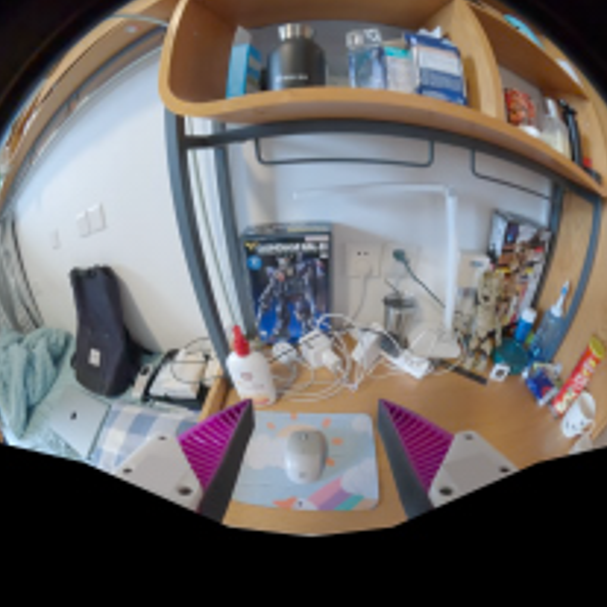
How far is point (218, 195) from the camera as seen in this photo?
500 millimetres

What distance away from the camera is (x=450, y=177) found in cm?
46.2

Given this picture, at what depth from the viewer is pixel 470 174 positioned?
44.6 cm

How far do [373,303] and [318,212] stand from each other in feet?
0.919

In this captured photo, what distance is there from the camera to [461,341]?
0.590 meters

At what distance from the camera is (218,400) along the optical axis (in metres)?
0.521

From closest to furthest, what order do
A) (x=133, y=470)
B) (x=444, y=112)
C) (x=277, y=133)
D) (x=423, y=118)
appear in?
(x=133, y=470) < (x=444, y=112) < (x=423, y=118) < (x=277, y=133)

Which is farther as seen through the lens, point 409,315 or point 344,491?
point 409,315

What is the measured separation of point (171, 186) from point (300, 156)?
11.24 inches

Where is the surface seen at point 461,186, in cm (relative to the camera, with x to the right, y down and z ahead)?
(36.6, -27.5, 46.6)

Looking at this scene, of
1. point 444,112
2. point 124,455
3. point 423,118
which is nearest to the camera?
point 444,112

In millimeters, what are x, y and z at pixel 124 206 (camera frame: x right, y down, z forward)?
(-532, -285, 577)

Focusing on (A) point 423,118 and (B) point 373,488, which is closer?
(A) point 423,118

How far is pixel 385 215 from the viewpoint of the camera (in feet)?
1.765

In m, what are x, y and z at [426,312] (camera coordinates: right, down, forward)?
(0.345, 0.024, 0.663)

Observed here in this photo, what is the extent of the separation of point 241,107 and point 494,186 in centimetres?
58.8

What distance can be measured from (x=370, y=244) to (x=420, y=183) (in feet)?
0.625

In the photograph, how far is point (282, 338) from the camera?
66.1 cm

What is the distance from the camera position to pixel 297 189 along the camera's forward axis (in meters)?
0.527

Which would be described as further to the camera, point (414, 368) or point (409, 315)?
point (409, 315)

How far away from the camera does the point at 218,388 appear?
0.529m

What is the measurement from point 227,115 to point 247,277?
0.373 metres

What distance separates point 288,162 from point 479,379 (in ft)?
2.095
